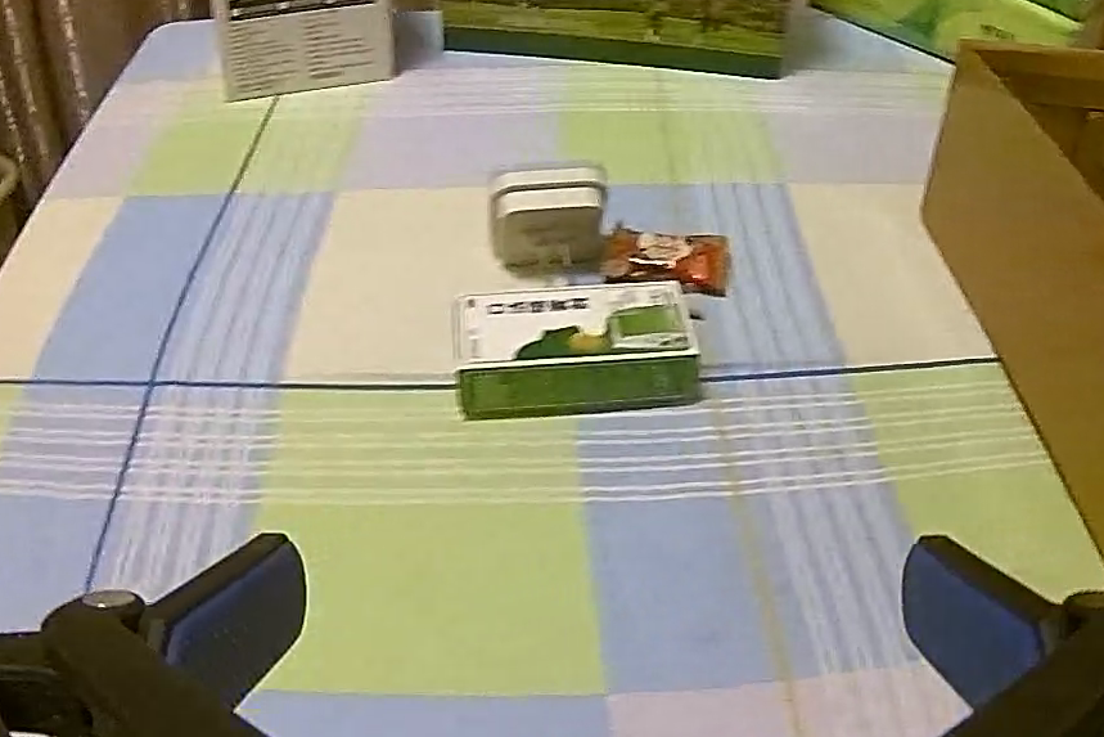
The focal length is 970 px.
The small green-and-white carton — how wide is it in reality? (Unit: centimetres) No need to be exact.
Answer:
I'd estimate 6cm.
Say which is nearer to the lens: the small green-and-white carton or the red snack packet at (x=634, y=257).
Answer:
The small green-and-white carton is nearer the lens.
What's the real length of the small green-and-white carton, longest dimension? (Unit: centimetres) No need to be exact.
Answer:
About 11cm, I think.
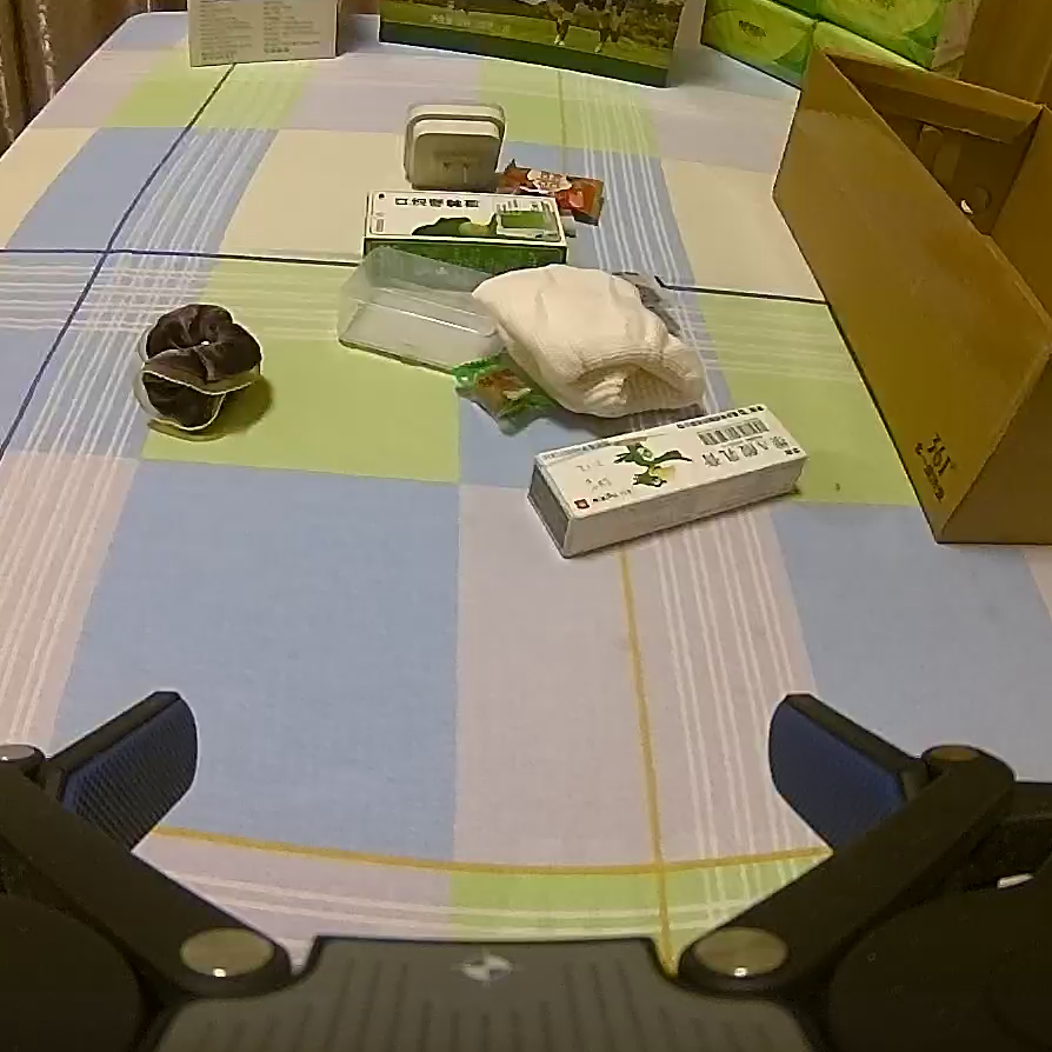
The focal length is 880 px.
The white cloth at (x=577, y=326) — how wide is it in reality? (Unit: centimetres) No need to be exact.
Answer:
I'd estimate 9cm.
